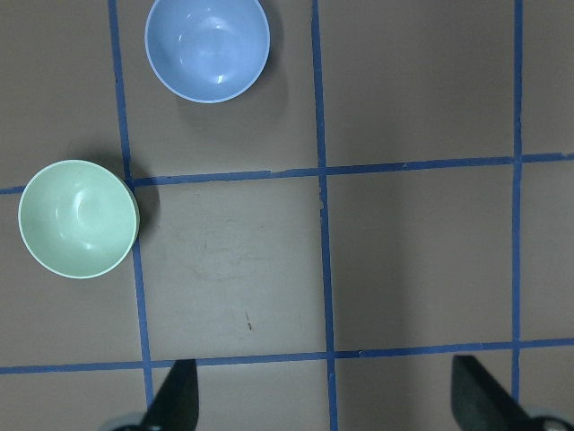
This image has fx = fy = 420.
the blue bowl near column 206, row 45 forward offset from the gripper tips along the approach axis: 36 centimetres.
wrist cam up-down from the gripper axis to the blue bowl near column 206, row 45: 22 centimetres up.
the blue bowl near column 206, row 45 lateral offset from the jaws: 11 centimetres left.
